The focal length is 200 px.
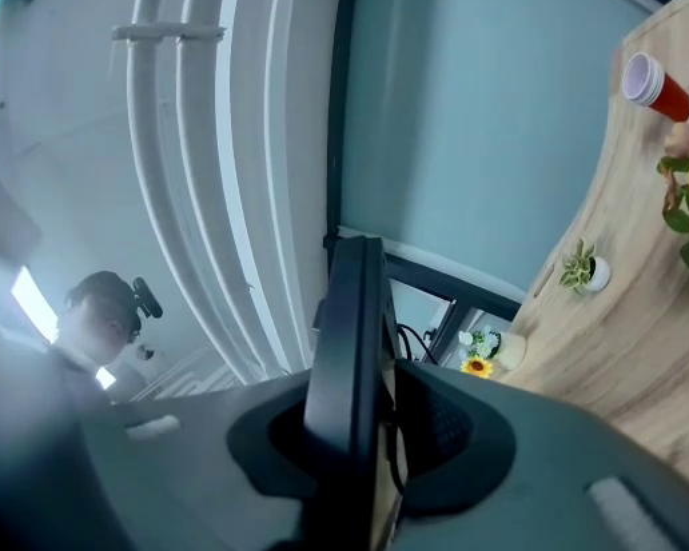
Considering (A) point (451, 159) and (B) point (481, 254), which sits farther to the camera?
(B) point (481, 254)

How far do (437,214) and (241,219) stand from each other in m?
0.985

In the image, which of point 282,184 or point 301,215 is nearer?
point 282,184

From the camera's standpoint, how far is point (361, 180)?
3.357 feet

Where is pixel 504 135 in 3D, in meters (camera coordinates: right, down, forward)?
(0.609, -0.547, 0.528)

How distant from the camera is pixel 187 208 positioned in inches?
29.48

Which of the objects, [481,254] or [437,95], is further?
[481,254]

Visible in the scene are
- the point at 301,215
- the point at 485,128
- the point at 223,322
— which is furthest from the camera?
the point at 223,322

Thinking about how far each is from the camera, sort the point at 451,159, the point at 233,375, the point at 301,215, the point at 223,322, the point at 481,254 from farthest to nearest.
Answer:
1. the point at 233,375
2. the point at 223,322
3. the point at 301,215
4. the point at 481,254
5. the point at 451,159

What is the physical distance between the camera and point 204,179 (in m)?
0.721

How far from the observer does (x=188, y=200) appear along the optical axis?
742 mm

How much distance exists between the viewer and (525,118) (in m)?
0.440

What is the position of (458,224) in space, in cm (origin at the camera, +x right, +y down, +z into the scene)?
(54.2, -24.0, 84.3)

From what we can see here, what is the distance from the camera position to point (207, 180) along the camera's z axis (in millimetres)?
732

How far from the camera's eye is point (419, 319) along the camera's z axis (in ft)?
4.251

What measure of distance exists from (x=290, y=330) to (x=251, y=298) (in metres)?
0.608

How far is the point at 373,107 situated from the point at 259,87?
1.777 feet

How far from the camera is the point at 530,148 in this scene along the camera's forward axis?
1.602ft

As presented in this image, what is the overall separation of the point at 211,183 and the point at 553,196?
1.435 meters

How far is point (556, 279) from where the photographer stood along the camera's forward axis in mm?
360

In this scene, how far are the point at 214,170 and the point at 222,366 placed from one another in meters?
2.237

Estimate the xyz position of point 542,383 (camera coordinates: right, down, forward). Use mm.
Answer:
(410, 243, 280)

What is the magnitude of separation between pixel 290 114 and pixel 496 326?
150.3 centimetres
